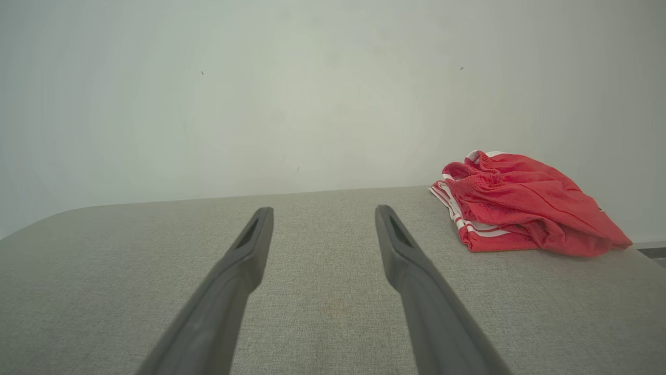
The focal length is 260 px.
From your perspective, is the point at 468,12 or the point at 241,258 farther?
the point at 468,12

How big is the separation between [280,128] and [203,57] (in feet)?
0.762

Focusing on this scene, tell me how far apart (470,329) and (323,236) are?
0.289 m

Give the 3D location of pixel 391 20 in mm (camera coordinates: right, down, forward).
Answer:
(119, -392, 532)

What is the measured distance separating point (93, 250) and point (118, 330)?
19.2cm

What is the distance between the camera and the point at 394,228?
0.098m

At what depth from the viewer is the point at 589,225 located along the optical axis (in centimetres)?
27.1

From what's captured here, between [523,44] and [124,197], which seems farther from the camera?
[124,197]

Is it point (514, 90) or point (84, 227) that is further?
point (514, 90)

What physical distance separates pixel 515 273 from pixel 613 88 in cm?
63.2

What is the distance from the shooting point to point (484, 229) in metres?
0.309

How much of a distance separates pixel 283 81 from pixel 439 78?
0.355 metres

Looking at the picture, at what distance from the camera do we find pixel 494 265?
27.8 cm

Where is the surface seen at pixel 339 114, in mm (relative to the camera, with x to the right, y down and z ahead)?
(13, -222, 614)

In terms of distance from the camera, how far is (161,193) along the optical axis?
2.398 ft

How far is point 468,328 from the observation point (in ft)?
0.198

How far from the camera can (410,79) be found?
0.575 metres

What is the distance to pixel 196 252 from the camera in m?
0.329

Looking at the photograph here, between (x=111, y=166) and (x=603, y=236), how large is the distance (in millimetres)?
1035

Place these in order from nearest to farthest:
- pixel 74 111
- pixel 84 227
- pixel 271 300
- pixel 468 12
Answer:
1. pixel 271 300
2. pixel 84 227
3. pixel 468 12
4. pixel 74 111

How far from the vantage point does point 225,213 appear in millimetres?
435

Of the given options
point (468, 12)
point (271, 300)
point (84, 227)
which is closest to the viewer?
point (271, 300)

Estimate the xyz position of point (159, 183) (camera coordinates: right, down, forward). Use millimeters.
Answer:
(-496, -65, 719)
